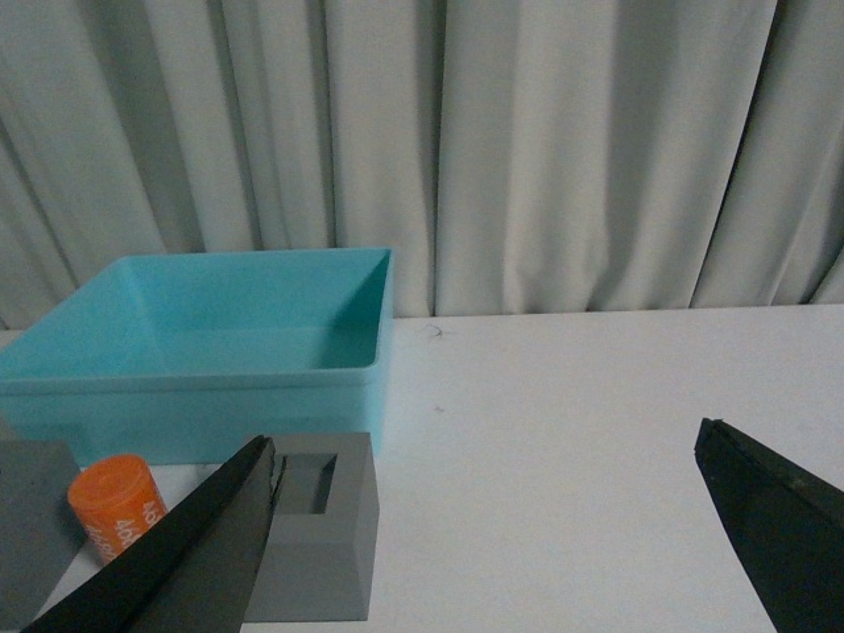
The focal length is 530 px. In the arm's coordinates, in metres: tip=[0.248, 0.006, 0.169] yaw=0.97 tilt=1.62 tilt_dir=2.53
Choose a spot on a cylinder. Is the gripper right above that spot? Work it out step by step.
Cylinder: pixel (120, 508)
Going straight down, the gripper lands: below the image
Gap right in the image ~ -0.196 m
Gap up in the image ~ 0.148 m
Image right, in the arm's axes = (cos(yaw), sin(yaw)) = (cos(0.97), sin(0.97)) = (0.565, 0.825)
Image up, in the arm's axes = (-sin(yaw), cos(yaw)) = (-0.825, 0.565)
Move = gap right * image right + gap up * image up = -0.196 * (0.565, 0.825) + 0.148 * (-0.825, 0.565) = (-0.233, -0.078) m
Goal = tip + move = (0.248, 0.006) + (-0.233, -0.078) = (0.015, -0.072) m
Distance to move = sqrt((-0.233)**2 + (-0.078)**2) = 0.246 m
Lined up (within 0.02 m)? 0.246 >= 0.02, so no
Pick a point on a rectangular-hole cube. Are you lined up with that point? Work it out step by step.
Rectangular-hole cube: pixel (317, 526)
Going straight down, the gripper lands: below the image
Gap right in the image ~ -0.073 m
Gap up in the image ~ 0.132 m
Image right, in the arm's axes = (cos(yaw), sin(yaw)) = (cos(0.97), sin(0.97)) = (0.565, 0.825)
Image up, in the arm's axes = (-sin(yaw), cos(yaw)) = (-0.825, 0.565)
Move = gap right * image right + gap up * image up = -0.073 * (0.565, 0.825) + 0.132 * (-0.825, 0.565) = (-0.150, 0.014) m
Goal = tip + move = (0.248, 0.006) + (-0.150, 0.014) = (0.098, 0.020) m
Distance to move = sqrt((-0.150)**2 + 0.014**2) = 0.151 m
Lined up (within 0.02 m)? 0.151 >= 0.02, so no
